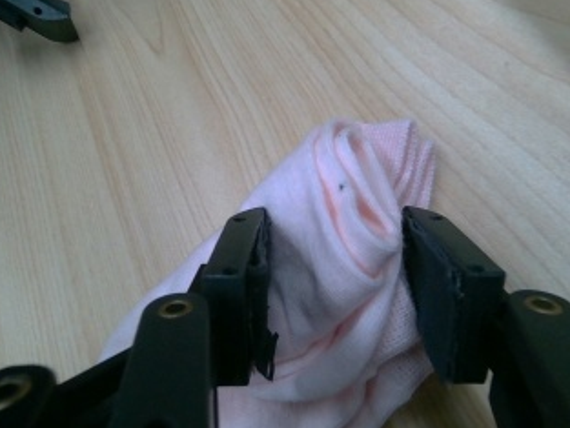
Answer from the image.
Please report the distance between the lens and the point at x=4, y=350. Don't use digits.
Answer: fifteen centimetres
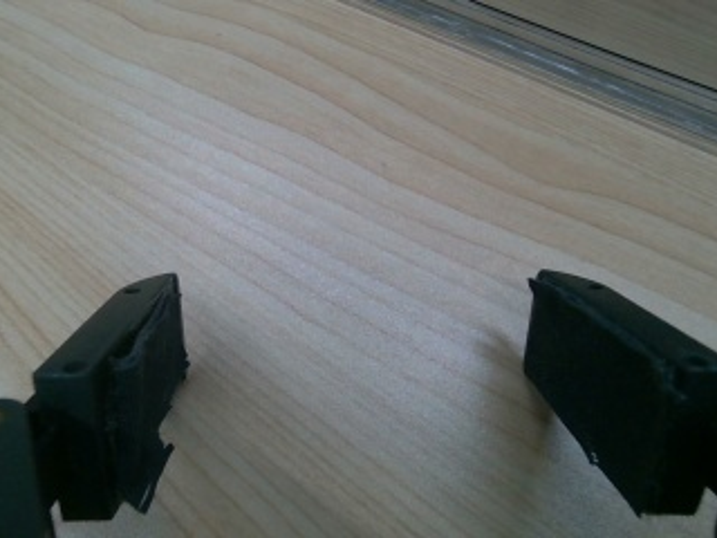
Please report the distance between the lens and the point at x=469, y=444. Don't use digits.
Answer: ten centimetres
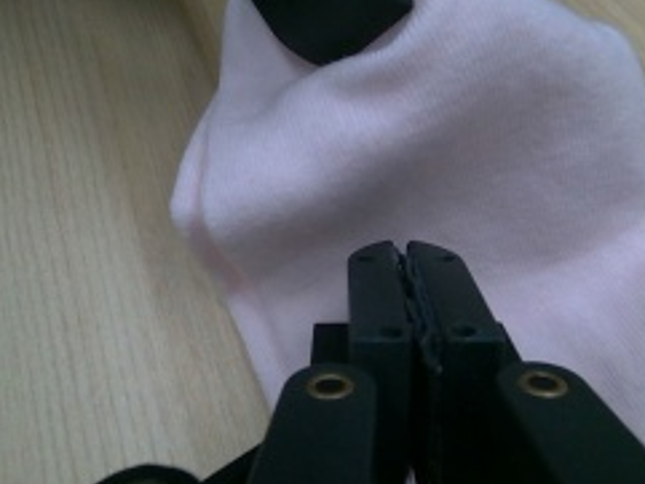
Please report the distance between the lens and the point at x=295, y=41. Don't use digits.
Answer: nine centimetres
